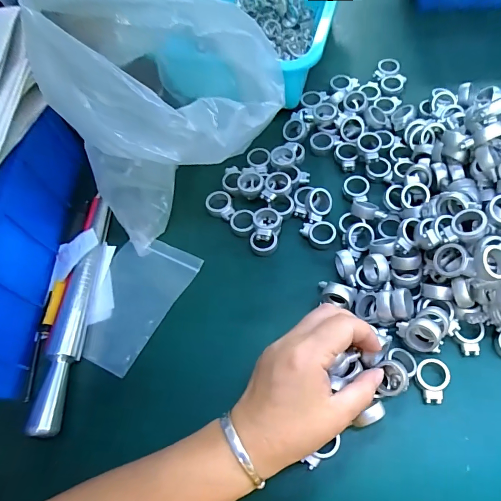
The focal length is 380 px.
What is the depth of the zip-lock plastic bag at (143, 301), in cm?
34.1
